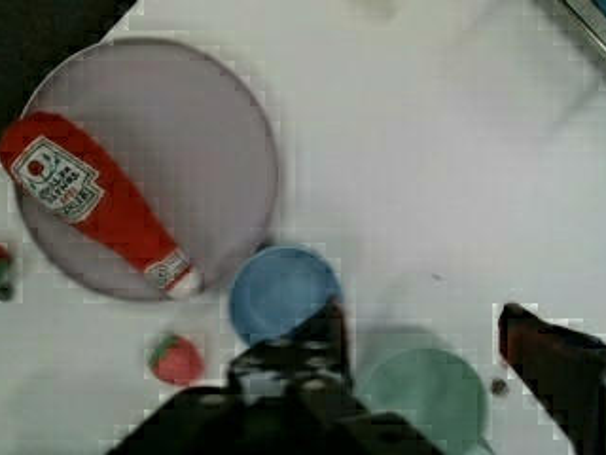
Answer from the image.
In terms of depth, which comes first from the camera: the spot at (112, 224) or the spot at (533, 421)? the spot at (112, 224)
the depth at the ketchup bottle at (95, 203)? 19.0 inches
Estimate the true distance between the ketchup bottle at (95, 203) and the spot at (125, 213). 1.0 inches
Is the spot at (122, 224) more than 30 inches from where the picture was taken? no
